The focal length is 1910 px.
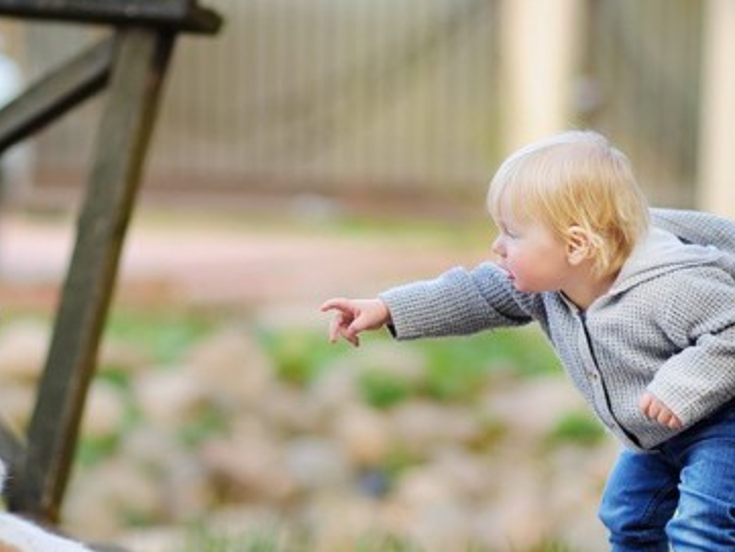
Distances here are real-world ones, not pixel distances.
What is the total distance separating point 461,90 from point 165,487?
28.7 feet

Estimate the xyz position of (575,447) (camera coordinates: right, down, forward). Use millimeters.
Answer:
(1178, 971, 10882)

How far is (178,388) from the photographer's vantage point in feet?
37.7

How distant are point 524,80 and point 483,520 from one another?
7.99 metres

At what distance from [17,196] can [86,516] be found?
4767 mm

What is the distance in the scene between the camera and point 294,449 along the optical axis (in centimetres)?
1110

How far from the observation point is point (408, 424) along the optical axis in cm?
1137

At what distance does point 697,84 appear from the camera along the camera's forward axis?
17235mm

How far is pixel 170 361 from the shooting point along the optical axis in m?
12.0

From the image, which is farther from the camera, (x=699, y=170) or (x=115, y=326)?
(x=699, y=170)

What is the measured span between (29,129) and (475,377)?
6.44m

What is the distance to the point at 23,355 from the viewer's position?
11.4m

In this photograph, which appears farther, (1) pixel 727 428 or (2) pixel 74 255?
(2) pixel 74 255

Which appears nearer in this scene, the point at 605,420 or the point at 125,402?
the point at 605,420

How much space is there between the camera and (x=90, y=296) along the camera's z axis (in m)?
5.68

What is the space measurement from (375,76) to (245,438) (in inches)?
343

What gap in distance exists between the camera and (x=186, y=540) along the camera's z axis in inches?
245

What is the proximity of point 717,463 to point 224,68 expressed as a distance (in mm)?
16360

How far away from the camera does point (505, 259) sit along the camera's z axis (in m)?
4.12

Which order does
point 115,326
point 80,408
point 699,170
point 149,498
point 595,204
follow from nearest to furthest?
point 595,204 < point 80,408 < point 149,498 < point 115,326 < point 699,170

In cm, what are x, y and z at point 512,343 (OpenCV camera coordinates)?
(96, 45, 1271)

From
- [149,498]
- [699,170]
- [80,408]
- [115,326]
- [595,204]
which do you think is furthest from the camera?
[699,170]

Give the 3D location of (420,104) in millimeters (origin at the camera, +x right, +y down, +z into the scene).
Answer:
(520, -1684, 18889)
